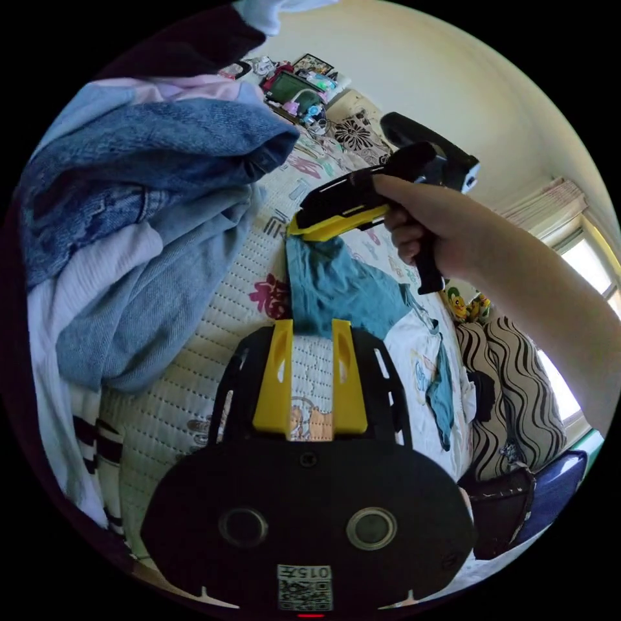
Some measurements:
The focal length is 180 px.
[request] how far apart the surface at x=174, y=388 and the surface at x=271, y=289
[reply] 13.5 cm
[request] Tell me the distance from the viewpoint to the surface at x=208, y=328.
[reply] 13.7 cm
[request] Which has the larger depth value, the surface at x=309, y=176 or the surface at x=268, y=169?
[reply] the surface at x=309, y=176
